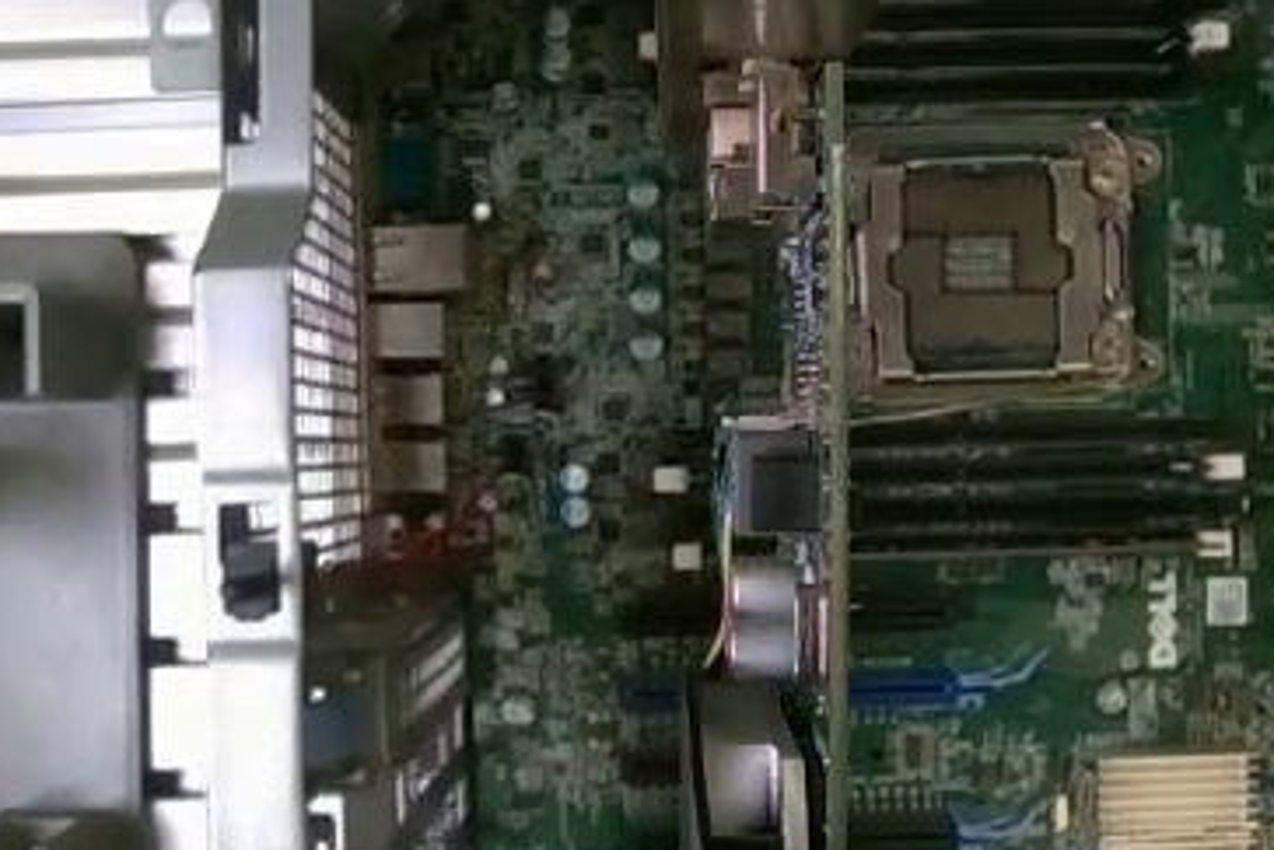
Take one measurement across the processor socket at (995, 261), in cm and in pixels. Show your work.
Real size ≈ 6.0 cm
Opposite edges: (994, 157), (998, 377)
Apparent size = √((998 − 994)² + (377 − 157)²) = 220 px
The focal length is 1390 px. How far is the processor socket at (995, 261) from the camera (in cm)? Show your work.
Distance from the camera = focal length × real size ÷ apparent size = 1390 × 6.0 ÷ 220 = 37.9 cm
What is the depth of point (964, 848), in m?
0.383
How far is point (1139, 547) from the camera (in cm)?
38.0
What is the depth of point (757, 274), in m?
0.372
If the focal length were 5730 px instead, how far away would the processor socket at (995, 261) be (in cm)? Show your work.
Distance from the camera = focal length × real size ÷ apparent size = 5730 × 6.0 ÷ 220 = 156.3 cm
